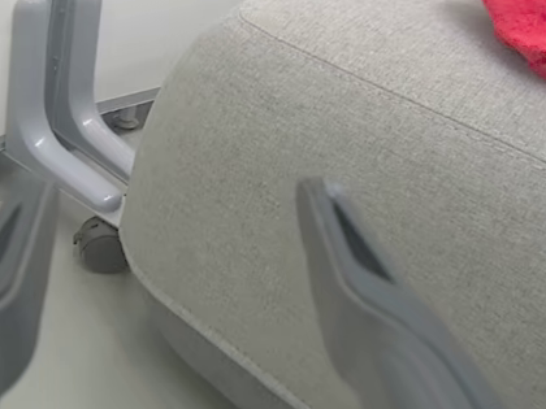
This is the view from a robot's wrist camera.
Pixel (203, 368) — depth? Close to 0.514 m.
depth from camera for pixel (81, 111) Somewhere near 0.733 m.
What's the range from the camera to pixel (144, 259)? Pixel (144, 259) sits about 0.491 m away.
Tell me how far into the scene pixel (30, 34) sits, measured from the camera. Somewhere near 0.621 m.
Guess how far pixel (186, 185) is from the lens. Close to 0.441 m.
How far into the scene is pixel (264, 370), counting from the camera? 0.451 m from the camera.
What's the camera depth reading for pixel (446, 44)? That's 0.396 m.
